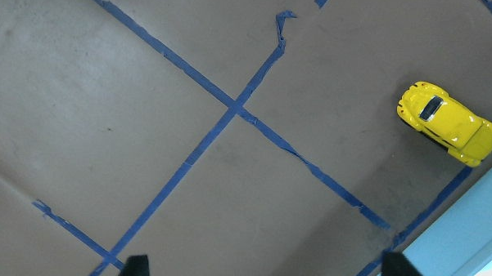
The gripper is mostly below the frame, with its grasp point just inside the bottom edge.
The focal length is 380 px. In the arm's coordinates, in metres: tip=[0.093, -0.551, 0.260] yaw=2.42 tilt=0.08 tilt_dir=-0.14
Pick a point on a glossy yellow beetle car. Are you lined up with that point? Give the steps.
Glossy yellow beetle car: pixel (425, 107)
Going straight down, the gripper lands at: (261, 146)
Error right in the picture: about 0.160 m
Error up in the picture: about 0.045 m
Picture right, in the arm's axes = (cos(yaw), sin(yaw)) = (cos(2.42), sin(2.42)) = (-0.751, 0.661)
Picture up, in the arm's axes = (-sin(yaw), cos(yaw)) = (-0.661, -0.751)
Move = error right * picture right + error up * picture up = 0.160 * (-0.751, 0.661) + 0.045 * (-0.661, -0.751) = (-0.150, 0.072) m
Goal = tip + move = (0.093, -0.551) + (-0.150, 0.072) = (-0.057, -0.479) m
Distance to move = sqrt((-0.150)^2 + 0.072^2) = 0.166 m
Lined up (within 0.02 m)? 0.166 >= 0.02, so no
